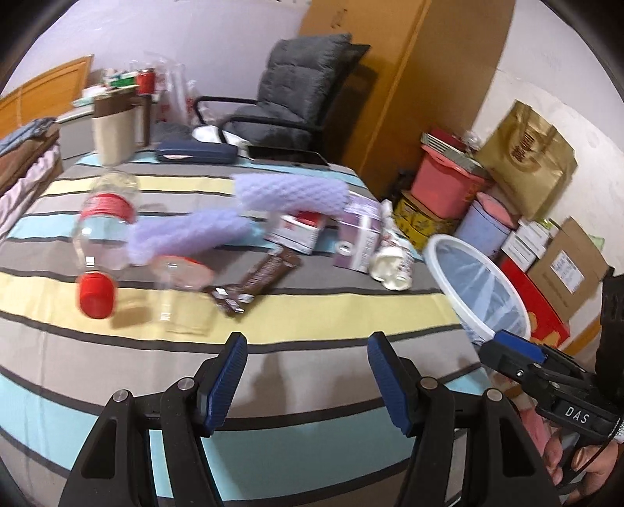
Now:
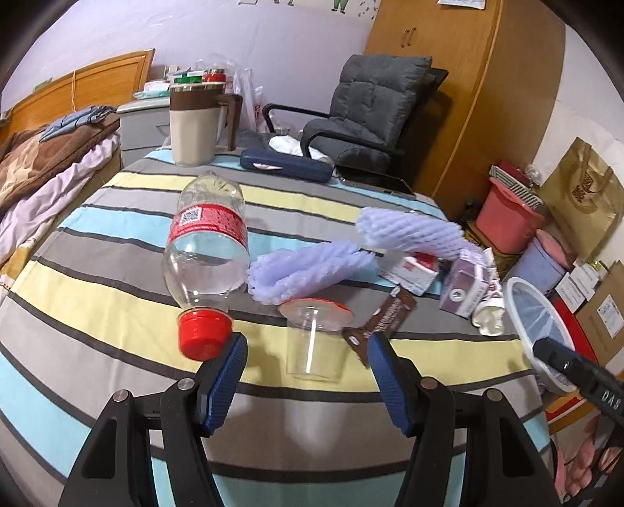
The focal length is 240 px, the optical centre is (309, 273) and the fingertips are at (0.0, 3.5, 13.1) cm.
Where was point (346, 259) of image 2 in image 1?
[213, 224]
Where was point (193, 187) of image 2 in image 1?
[100, 183]
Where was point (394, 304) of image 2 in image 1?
[272, 262]
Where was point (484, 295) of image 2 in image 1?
[378, 246]
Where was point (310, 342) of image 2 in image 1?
[184, 301]
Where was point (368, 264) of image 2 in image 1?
[246, 228]
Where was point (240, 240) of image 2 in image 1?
[124, 219]
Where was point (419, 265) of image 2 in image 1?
[297, 222]
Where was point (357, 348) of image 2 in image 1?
[222, 302]
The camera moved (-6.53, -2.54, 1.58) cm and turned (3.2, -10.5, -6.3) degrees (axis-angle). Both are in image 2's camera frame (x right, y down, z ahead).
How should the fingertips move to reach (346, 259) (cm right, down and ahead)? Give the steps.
In image 1: (213, 224)
Lens distortion: small
Corrected for the turn = (213, 224) rotated by (-3.2, 10.5, 6.3) degrees = (266, 233)
Disparity in x = 266 − 346 = -80 px
Pixels from centre = 266 − 309 = -43 px
Depth = (focal length × move right − pixels from centre × move ahead) ÷ disparity = (240 × (-6.53) − (-43) × 1.58) ÷ (-80) = (-1567.2 − (-67.94)) ÷ (-80) = -1499.26 ÷ (-80) = 18.7 cm
Right of the camera = (x − centre x) × depth ÷ focal length = (346 − 309) × 18.7 ÷ 240 = 2.9 cm
Down from the camera = (y − centre y) × depth ÷ focal length = (259 − 273) × 18.7 ÷ 240 = -1.1 cm
Offset = (right, down, depth) − fingertips = (2.9, -1.1, 18.7) − (0.0, 3.5, 13.1) = (2.9, -4.6, 5.6) cm
Between the fingers? no
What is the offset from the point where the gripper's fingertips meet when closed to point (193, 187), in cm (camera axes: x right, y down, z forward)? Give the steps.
In image 1: (100, 183)
Lens distortion: too large to triangulate
Depth ≈ 16.5 cm
Right of the camera ≈ -9.2 cm
Down from the camera ≈ -6.8 cm
Offset = (right, down, depth) − fingertips = (-9.2, -6.8, 16.5) − (0.0, 3.5, 13.1) = (-9.2, -10.3, 3.4) cm
Between the fingers? no
